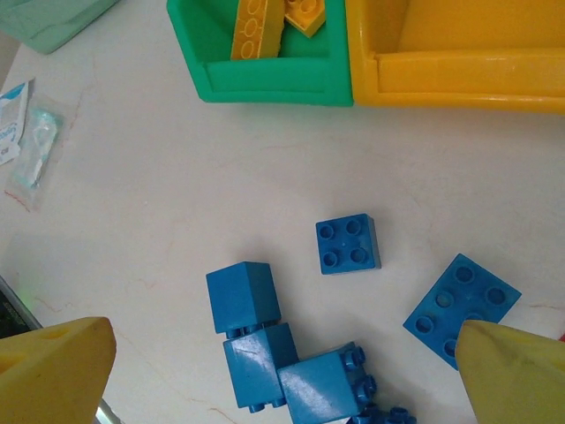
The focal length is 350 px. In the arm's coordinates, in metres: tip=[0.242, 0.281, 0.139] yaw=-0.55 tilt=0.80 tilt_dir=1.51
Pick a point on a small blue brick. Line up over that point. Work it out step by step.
Small blue brick: at (258, 353)
Going straight down, the gripper lands at: (378, 311)
Offset right in the image: about -0.065 m
Offset up in the image: about -0.024 m
Image right, in the arm's axes = (cos(yaw), sin(yaw)) = (cos(-0.55), sin(-0.55)) = (0.853, -0.523)
Image up, in the arm's axes = (-sin(yaw), cos(yaw)) = (0.523, 0.853)
Move = offset right * image right + offset up * image up = -0.065 * (0.853, -0.523) + (-0.024) * (0.523, 0.853) = (-0.068, 0.014) m
Goal = tip + move = (0.242, 0.281) + (-0.068, 0.014) = (0.174, 0.295) m
Length of the move = sqrt((-0.068)^2 + 0.014^2) = 0.069 m
Lined up before moving (within 0.02 m)? 0.069 >= 0.02, so no
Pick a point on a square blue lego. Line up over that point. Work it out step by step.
Square blue lego: at (468, 291)
Going straight down, the gripper lands at: (378, 311)
Offset right in the image: about 0.047 m
Offset up in the image: about 0.011 m
Image right, in the arm's axes = (cos(yaw), sin(yaw)) = (cos(-0.55), sin(-0.55)) = (0.853, -0.523)
Image up, in the arm's axes = (-sin(yaw), cos(yaw)) = (0.523, 0.853)
Move = offset right * image right + offset up * image up = 0.047 * (0.853, -0.523) + 0.011 * (0.523, 0.853) = (0.046, -0.015) m
Goal = tip + move = (0.242, 0.281) + (0.046, -0.015) = (0.288, 0.266) m
Length of the move = sqrt(0.046^2 + (-0.015)^2) = 0.048 m
Lined up before moving (within 0.02 m)? 0.048 >= 0.02, so no
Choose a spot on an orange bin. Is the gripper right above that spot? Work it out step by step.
Orange bin: at (470, 53)
Going straight down, the gripper lands at: (378, 311)
Offset right in the image: about 0.059 m
Offset up in the image: about 0.122 m
Image right, in the arm's axes = (cos(yaw), sin(yaw)) = (cos(-0.55), sin(-0.55)) = (0.853, -0.523)
Image up, in the arm's axes = (-sin(yaw), cos(yaw)) = (0.523, 0.853)
Move = offset right * image right + offset up * image up = 0.059 * (0.853, -0.523) + 0.122 * (0.523, 0.853) = (0.114, 0.073) m
Goal = tip + move = (0.242, 0.281) + (0.114, 0.073) = (0.356, 0.354) m
Length of the move = sqrt(0.114^2 + 0.073^2) = 0.135 m
Lined up (within 0.02 m)? 0.135 >= 0.02, so no
